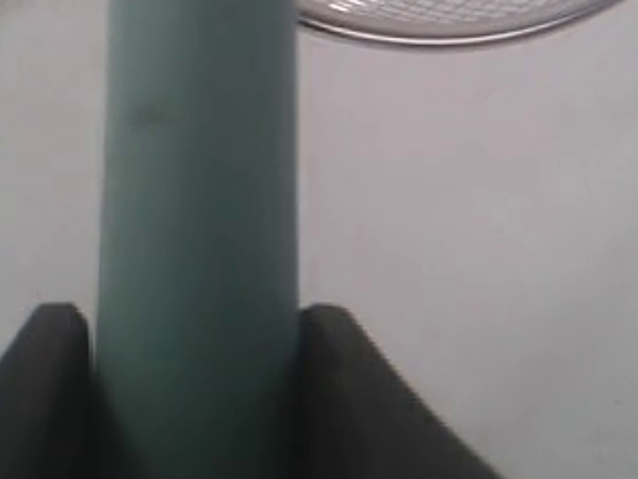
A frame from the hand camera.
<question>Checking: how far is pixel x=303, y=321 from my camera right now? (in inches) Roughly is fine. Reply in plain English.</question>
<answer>Along the camera's viewing axis, pixel x=303, y=321 is 4 inches out.</answer>
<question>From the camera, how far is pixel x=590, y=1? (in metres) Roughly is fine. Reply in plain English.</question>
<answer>The depth of pixel x=590, y=1 is 0.25 metres.</answer>
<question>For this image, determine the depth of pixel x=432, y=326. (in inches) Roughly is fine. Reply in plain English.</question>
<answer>Looking through the camera, pixel x=432, y=326 is about 12 inches away.</answer>
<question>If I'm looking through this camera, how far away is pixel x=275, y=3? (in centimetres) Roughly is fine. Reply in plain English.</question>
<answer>In camera coordinates, pixel x=275, y=3 has a depth of 10 centimetres.</answer>
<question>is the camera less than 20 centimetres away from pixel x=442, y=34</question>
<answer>nope</answer>
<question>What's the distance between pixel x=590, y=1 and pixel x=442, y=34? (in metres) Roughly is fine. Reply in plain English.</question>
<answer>Pixel x=590, y=1 and pixel x=442, y=34 sit about 0.04 metres from each other.</answer>
